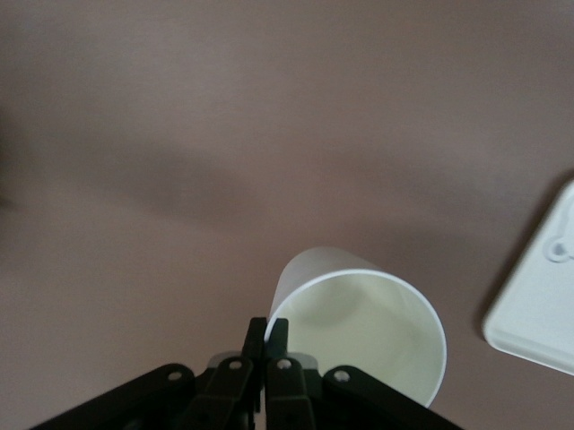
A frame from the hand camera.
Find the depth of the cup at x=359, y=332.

0.207 meters

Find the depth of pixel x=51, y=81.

0.348 meters

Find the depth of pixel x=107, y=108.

0.353 meters

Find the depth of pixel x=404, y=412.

0.095 meters

